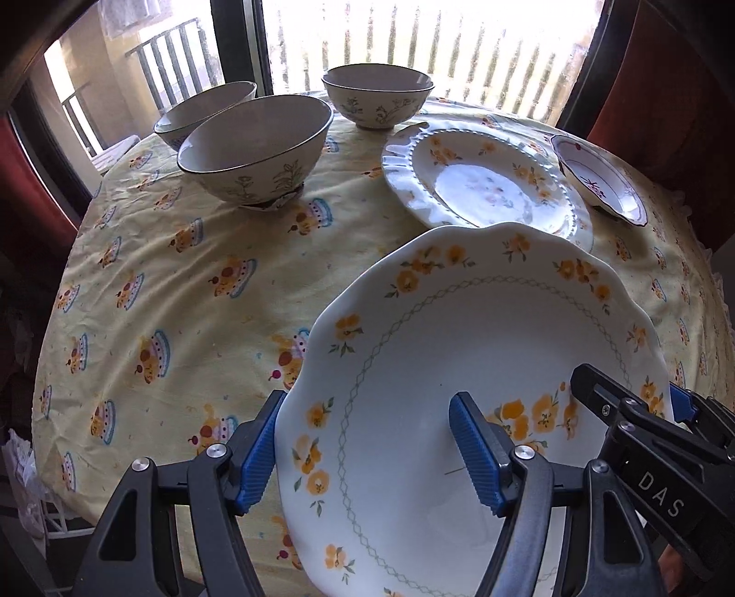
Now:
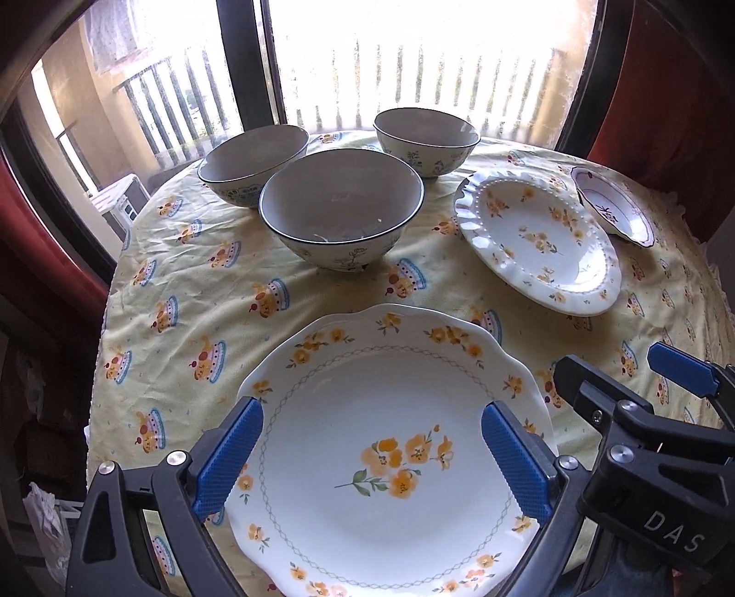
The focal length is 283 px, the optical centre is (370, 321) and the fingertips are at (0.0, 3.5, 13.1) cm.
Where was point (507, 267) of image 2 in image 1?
[424, 205]
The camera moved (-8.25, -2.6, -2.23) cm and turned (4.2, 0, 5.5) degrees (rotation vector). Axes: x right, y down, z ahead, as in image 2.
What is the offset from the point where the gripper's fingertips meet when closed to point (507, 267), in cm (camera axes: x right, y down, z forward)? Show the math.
Same point in image 1: (424, 205)
Lens distortion: too large to triangulate
Depth by eye ≈ 21.1 cm
Right of the camera ≈ 11.3 cm
Down from the camera ≈ -4.4 cm
Offset = (right, down, depth) − fingertips = (11.3, -4.4, 21.1) − (0.0, 3.5, 13.1) = (11.3, -7.9, 8.0) cm
Between the fingers? no
